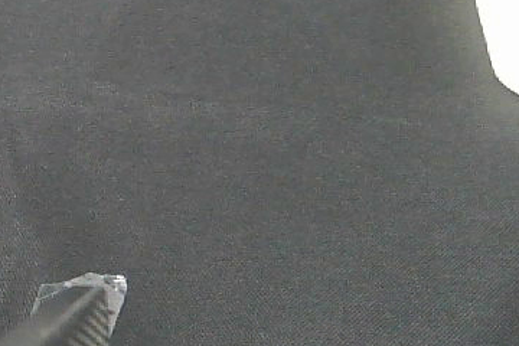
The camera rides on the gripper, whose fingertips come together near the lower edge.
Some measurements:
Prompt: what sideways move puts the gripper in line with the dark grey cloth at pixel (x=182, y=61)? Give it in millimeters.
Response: Left by 87 mm.

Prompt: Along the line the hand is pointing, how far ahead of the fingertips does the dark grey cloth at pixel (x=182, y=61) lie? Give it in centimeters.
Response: 40.4 cm.

